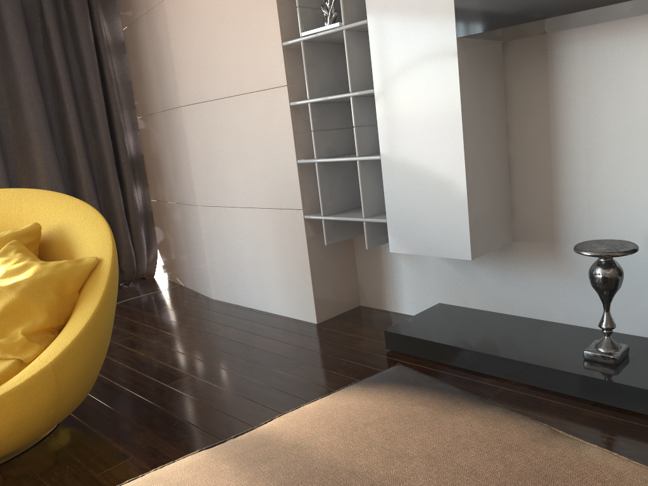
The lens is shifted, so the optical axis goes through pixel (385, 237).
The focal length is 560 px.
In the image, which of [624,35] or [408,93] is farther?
[408,93]

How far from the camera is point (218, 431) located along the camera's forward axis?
7.26 ft

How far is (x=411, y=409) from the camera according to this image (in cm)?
140

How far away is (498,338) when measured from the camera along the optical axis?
2594 millimetres

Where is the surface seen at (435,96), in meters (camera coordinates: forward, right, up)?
(2.46, 0.22, 0.62)

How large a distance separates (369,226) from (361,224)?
1.37ft

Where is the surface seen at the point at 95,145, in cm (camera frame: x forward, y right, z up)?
(444, -231, 73)

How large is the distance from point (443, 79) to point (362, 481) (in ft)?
5.86

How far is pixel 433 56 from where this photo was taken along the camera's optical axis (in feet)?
7.93

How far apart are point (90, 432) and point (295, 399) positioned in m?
0.85

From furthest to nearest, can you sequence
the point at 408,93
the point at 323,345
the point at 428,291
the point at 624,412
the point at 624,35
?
1. the point at 428,291
2. the point at 323,345
3. the point at 408,93
4. the point at 624,35
5. the point at 624,412

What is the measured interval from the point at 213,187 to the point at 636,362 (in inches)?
111

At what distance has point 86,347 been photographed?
2.07 metres

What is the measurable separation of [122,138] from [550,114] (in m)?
3.52

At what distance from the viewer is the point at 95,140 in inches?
174

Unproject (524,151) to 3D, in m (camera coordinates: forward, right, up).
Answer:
(2.65, 0.66, 0.41)

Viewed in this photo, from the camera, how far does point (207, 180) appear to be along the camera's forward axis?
3.83 meters

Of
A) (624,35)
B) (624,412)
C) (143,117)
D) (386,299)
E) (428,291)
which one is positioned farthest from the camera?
(143,117)

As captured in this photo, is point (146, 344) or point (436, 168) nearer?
point (436, 168)

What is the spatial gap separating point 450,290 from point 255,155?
1.43 m

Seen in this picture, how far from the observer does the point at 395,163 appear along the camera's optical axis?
8.81 feet

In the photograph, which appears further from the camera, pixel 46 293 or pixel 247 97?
pixel 247 97

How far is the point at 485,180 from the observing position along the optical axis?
2.56 metres
